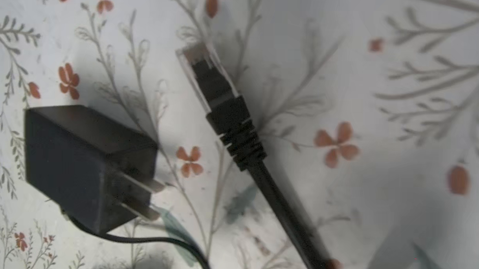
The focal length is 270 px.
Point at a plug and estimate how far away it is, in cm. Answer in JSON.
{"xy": [89, 159], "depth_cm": 10.1}
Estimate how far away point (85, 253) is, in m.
0.157
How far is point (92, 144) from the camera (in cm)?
10.3
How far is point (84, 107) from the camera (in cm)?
12.8
